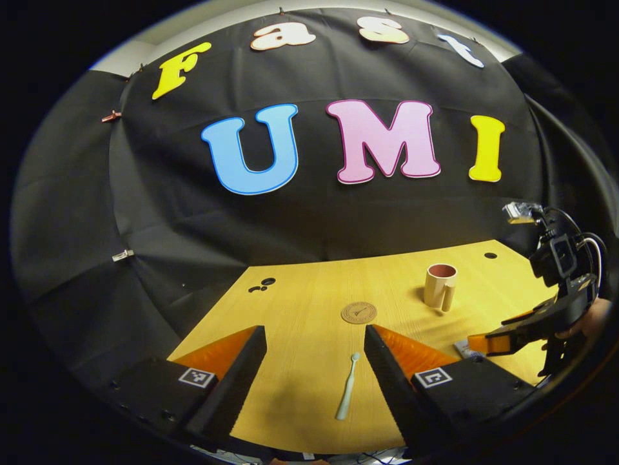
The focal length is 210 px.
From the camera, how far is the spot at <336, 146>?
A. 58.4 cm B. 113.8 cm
A.
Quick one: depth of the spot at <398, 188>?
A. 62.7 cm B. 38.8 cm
A.
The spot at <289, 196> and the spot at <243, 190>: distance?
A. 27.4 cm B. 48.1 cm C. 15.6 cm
C.
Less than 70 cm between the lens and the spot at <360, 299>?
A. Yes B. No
A.
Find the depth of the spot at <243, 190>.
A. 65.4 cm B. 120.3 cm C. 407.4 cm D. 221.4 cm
A.
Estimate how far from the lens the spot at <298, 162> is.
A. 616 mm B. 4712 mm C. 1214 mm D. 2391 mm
A.
